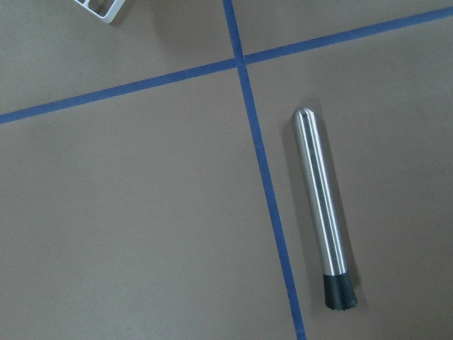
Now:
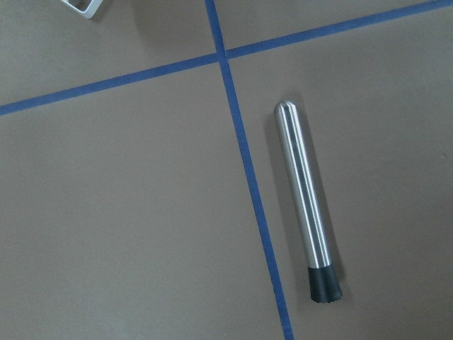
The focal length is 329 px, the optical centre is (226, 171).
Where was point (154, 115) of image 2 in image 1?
[172, 120]
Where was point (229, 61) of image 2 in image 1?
[247, 66]
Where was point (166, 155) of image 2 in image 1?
[184, 160]
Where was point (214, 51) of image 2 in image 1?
[232, 56]
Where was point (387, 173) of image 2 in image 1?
[405, 181]
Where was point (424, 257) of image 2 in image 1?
[440, 266]
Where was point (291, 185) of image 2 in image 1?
[308, 192]
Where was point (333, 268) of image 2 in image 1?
[348, 276]
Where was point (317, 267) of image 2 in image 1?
[332, 274]
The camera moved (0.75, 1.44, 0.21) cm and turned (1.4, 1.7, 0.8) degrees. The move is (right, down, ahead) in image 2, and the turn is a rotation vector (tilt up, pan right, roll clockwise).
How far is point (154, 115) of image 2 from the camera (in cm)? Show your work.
In image 1: (172, 120)
Lens distortion: small
Without the rotation = (172, 120) rotated by (-1.4, -1.7, -0.8) degrees = (161, 129)
Shift in y = 129 - 115 = 14 px
Pixels from centre = 129 - 171 = -42 px
Depth = (focal length * move down - pixels from centre * move ahead) / shift = (329 * 1.44 - (-42) * 0.21) / 14 = (473.76 - (-8.82)) / 14 = 482.58 / 14 = 34.5 cm
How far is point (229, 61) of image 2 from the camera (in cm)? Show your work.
In image 1: (247, 66)
Lens distortion: small
Without the rotation = (247, 66) rotated by (-1.4, -1.7, -0.8) degrees = (236, 75)
Shift in y = 75 - 61 = 14 px
Pixels from centre = 75 - 171 = -96 px
Depth = (focal length * move down - pixels from centre * move ahead) / shift = (329 * 1.44 - (-96) * 0.21) / 14 = (473.76 - (-20.16)) / 14 = 493.92 / 14 = 35.3 cm
